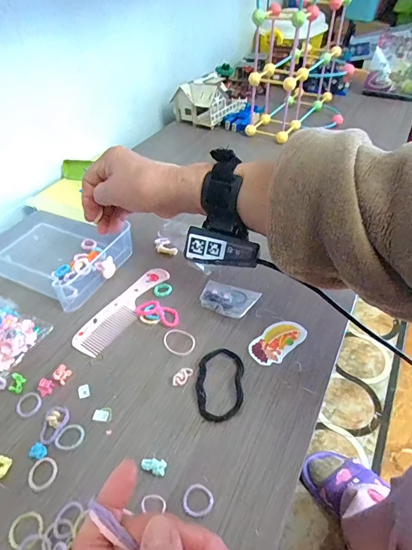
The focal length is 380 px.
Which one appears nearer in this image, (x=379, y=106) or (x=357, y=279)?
(x=357, y=279)

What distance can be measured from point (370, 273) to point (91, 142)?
0.550 m

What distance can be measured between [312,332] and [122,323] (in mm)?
198

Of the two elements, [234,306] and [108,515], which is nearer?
[108,515]

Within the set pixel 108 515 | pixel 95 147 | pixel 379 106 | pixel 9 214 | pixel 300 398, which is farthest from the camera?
pixel 379 106

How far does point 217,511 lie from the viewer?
26.9cm

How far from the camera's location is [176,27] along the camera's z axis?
84.7cm

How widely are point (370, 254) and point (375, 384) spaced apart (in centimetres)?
69.4

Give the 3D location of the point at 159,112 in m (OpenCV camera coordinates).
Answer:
(-0.104, -0.364, 0.839)

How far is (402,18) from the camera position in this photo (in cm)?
119.1

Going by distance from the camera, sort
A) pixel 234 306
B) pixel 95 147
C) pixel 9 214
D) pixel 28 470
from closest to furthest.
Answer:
1. pixel 28 470
2. pixel 234 306
3. pixel 9 214
4. pixel 95 147

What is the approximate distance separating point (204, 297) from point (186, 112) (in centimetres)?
53.2

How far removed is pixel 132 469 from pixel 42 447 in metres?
0.119

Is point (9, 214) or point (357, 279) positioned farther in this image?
point (9, 214)

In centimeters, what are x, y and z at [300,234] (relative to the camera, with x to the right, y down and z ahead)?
(7.1, -3.0, 28.3)

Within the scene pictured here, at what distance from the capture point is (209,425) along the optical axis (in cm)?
31.6

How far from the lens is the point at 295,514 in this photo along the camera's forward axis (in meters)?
0.658

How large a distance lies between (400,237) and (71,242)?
396mm

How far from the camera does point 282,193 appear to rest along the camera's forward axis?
28.5 centimetres

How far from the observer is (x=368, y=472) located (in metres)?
0.659

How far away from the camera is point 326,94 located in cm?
88.1

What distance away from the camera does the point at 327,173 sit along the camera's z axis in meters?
0.267

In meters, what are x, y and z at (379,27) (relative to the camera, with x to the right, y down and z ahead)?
(0.575, -0.820, 1.241)
